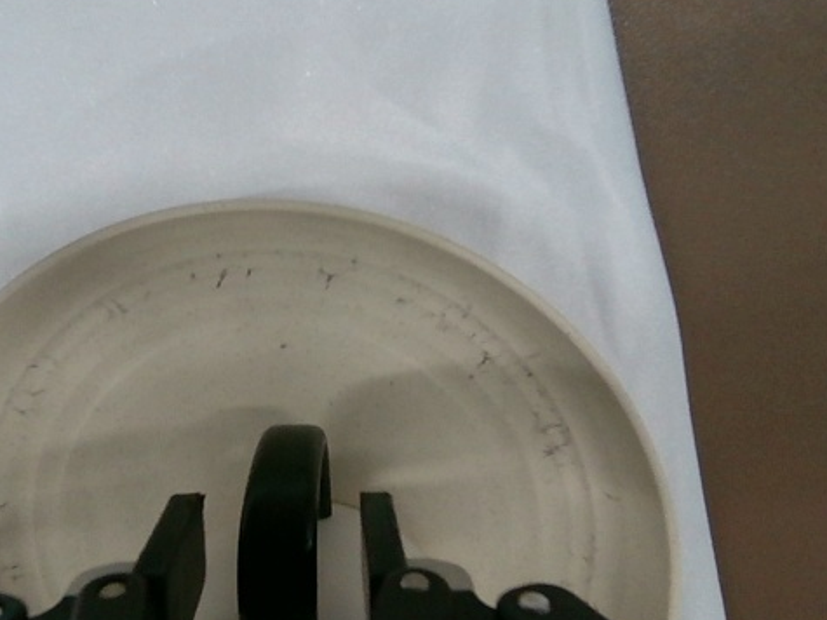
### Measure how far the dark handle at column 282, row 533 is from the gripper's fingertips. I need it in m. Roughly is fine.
0.03 m.

